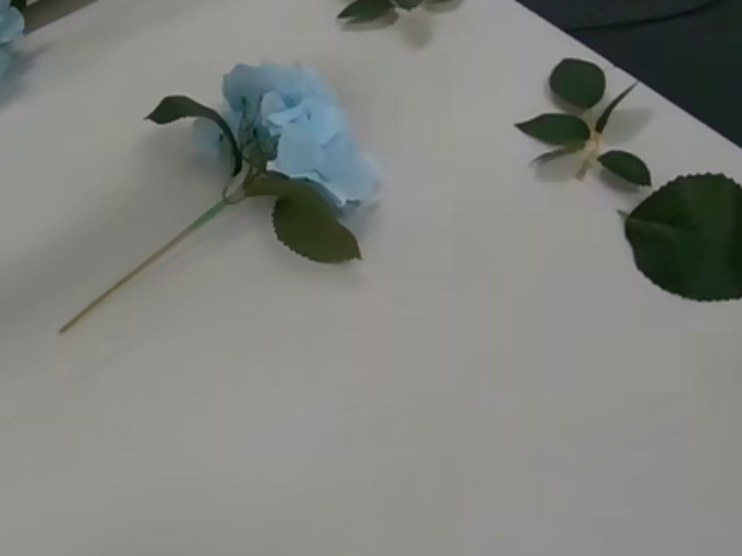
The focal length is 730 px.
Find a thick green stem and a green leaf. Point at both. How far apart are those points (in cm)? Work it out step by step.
Thick green stem: pixel (212, 211), depth ≈ 60.4 cm
Green leaf: pixel (703, 237), depth ≈ 50.3 cm
Offset across the image ≈ 35.2 cm
Depth offset = 60.4 - 50.3 = 10.1 cm
Straight-line distance = √(offset across the image² + depth offset²) = √(35.2² + 10.1²) = 36.6 cm
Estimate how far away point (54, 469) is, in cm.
49.3
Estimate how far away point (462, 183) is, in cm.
58.6
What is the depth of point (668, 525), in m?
0.420
